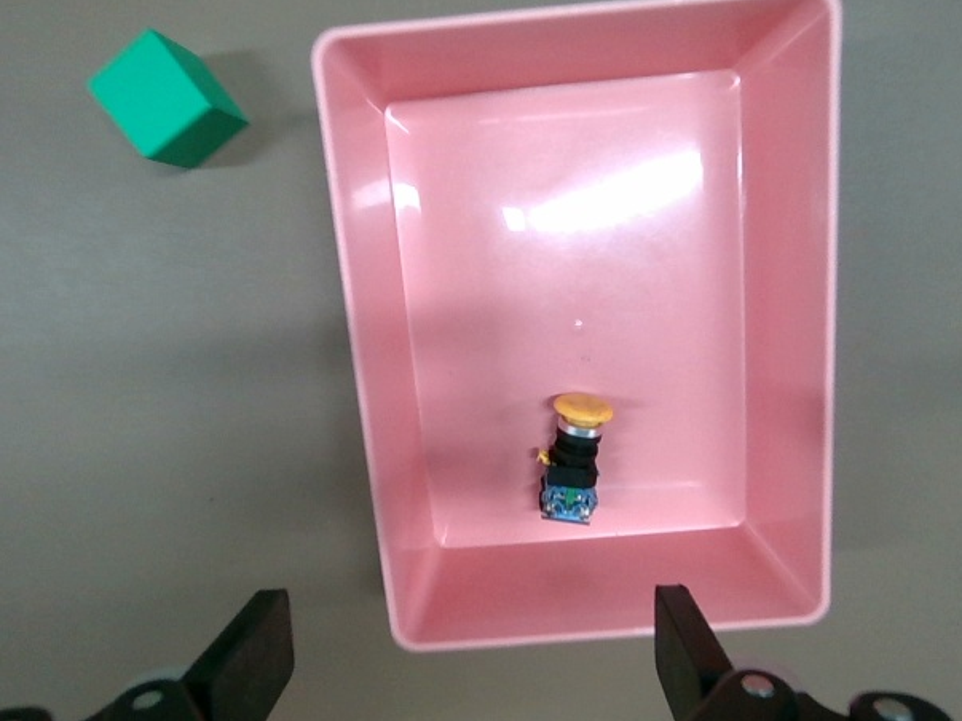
Is the straight-line separation between the pink tray seen at (583, 193) and the gripper's fingertips more than 22 in? Answer yes or no.
no
how far and which way, in camera directions (left/right, up/down, forward/back), is the green cube seen at (157, 90) from the pink tray seen at (583, 193)? (in inches)
left by 9.4 in, up by 1.7 in, back by 2.0 in
